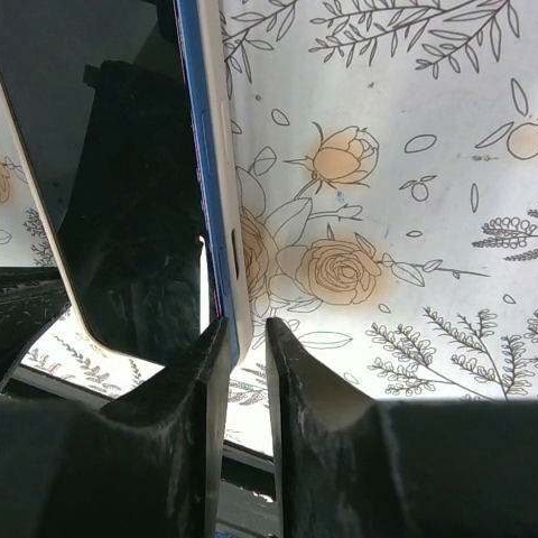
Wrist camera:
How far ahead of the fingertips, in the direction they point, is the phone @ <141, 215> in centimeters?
2.5
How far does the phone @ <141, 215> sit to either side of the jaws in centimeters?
left 3.3
